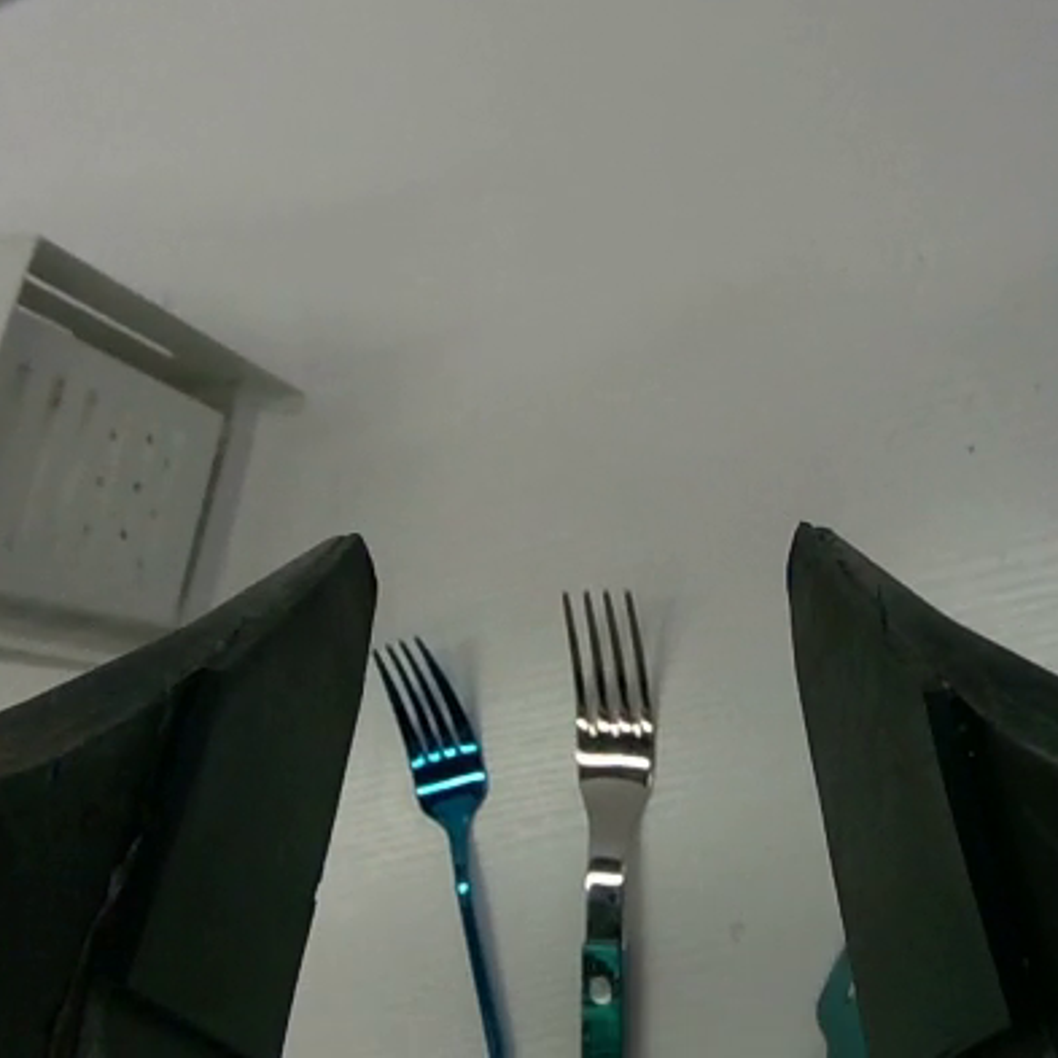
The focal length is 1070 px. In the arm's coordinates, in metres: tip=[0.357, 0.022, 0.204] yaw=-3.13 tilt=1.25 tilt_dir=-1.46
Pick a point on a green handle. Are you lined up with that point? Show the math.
Green handle: at (601, 957)
Where the gripper would land if lowered vertically: (786, 694)
Error right in the image ≈ -0.056 m
Error up in the image ≈ -0.069 m
Image right, in the arm's axes = (cos(yaw), sin(yaw)) = (cos(-3.13), sin(-3.13)) = (-1.000, -0.012)
Image up, in the arm's axes = (-sin(yaw), cos(yaw)) = (0.012, -1.000)
Move = error right × image right + error up × image up = -0.056 × (-1.000, -0.012) + (-0.069) × (0.012, -1.000) = (0.055, 0.070) m
Target = tip + move = (0.357, 0.022) + (0.055, 0.070) = (0.412, 0.092) m
Length of the move = √(0.055² + 0.070²) = 0.089 m
Lined up (within 0.02 m)? 0.089 ≥ 0.02, so no
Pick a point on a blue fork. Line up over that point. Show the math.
Blue fork: at (445, 760)
Where the gripper would land if lowered vertically: (786, 694)
Error right in the image ≈ -0.106 m
Error up in the image ≈ -0.016 m
Image right, in the arm's axes = (cos(yaw), sin(yaw)) = (cos(-3.13), sin(-3.13)) = (-1.000, -0.012)
Image up, in the arm's axes = (-sin(yaw), cos(yaw)) = (0.012, -1.000)
Move = error right × image right + error up × image up = -0.106 × (-1.000, -0.012) + (-0.016) × (0.012, -1.000) = (0.106, 0.017) m
Target = tip + move = (0.357, 0.022) + (0.106, 0.017) = (0.463, 0.039) m
Length of the move = √(0.106² + 0.017²) = 0.107 m
Already lined up (within 0.02 m)? 0.107 ≥ 0.02, so no
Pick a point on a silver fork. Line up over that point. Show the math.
Silver fork: at (615, 714)
Where the gripper would land if lowered vertically: (786, 694)
Error right in the image ≈ -0.052 m
Error up in the image ≈ -0.003 m
Image right, in the arm's axes = (cos(yaw), sin(yaw)) = (cos(-3.13), sin(-3.13)) = (-1.000, -0.012)
Image up, in the arm's axes = (-sin(yaw), cos(yaw)) = (0.012, -1.000)
Move = error right × image right + error up × image up = -0.052 × (-1.000, -0.012) + (-0.003) × (0.012, -1.000) = (0.052, 0.004) m
Target = tip + move = (0.357, 0.022) + (0.052, 0.004) = (0.409, 0.026) m
Length of the move = √(0.052² + 0.004²) = 0.052 m
Already lined up (within 0.02 m)? 0.052 ≥ 0.02, so no
